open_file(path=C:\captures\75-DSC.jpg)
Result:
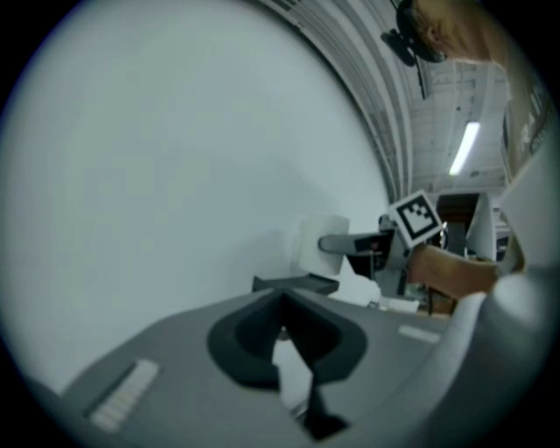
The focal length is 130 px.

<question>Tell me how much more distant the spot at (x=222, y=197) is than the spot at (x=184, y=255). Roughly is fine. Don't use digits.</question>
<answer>four centimetres</answer>
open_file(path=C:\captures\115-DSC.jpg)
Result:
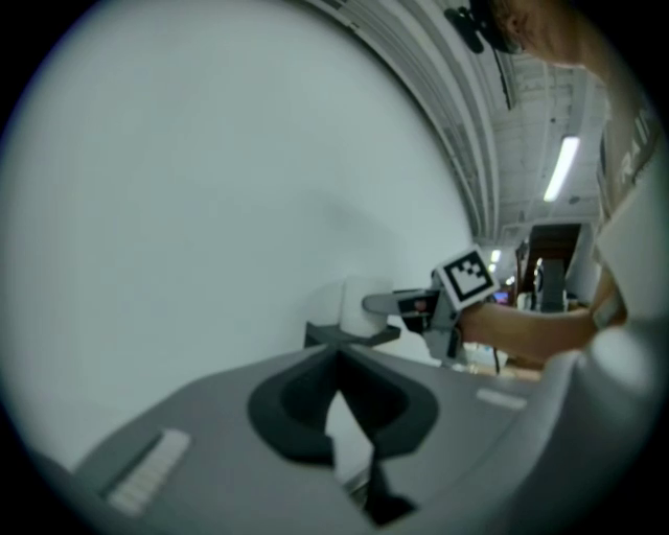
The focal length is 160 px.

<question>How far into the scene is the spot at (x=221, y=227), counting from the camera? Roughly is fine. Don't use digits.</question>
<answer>eighteen centimetres</answer>
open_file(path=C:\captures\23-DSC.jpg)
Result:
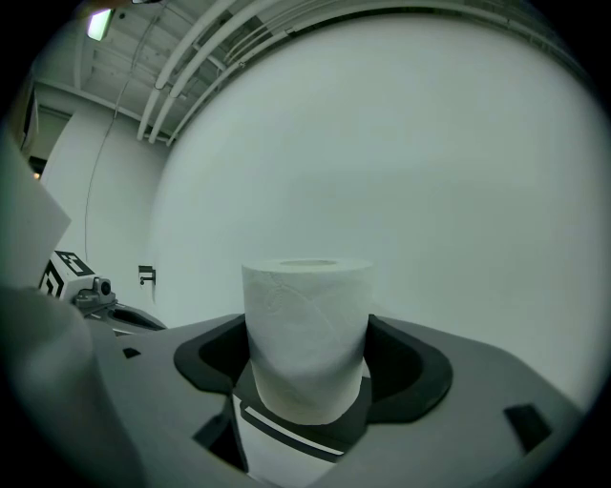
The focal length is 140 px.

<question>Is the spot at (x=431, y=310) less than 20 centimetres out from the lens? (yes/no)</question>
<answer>yes</answer>
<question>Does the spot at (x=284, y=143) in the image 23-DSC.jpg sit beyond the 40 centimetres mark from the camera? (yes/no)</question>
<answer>no</answer>
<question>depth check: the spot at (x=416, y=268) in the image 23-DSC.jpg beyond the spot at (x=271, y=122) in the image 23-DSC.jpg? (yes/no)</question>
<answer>no</answer>
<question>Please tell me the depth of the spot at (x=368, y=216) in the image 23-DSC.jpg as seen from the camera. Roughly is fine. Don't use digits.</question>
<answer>sixteen centimetres</answer>
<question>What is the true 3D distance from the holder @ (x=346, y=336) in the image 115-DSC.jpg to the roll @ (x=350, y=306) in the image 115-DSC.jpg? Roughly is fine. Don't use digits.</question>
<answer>five centimetres</answer>
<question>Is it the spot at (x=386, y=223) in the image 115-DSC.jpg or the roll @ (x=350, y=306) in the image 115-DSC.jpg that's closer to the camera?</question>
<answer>the roll @ (x=350, y=306) in the image 115-DSC.jpg</answer>
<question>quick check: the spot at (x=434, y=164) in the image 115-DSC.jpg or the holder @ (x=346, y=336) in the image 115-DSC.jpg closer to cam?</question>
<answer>the holder @ (x=346, y=336) in the image 115-DSC.jpg</answer>
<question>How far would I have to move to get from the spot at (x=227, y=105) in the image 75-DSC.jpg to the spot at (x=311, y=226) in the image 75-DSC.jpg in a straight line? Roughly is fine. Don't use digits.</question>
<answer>twenty-eight centimetres</answer>
